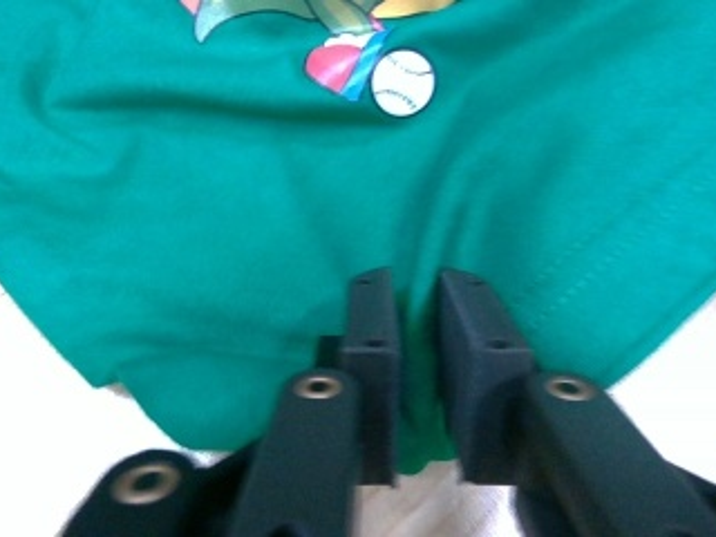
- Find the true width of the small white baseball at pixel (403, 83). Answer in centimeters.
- 1.6cm
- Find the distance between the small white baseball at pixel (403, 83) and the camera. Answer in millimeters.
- 130mm
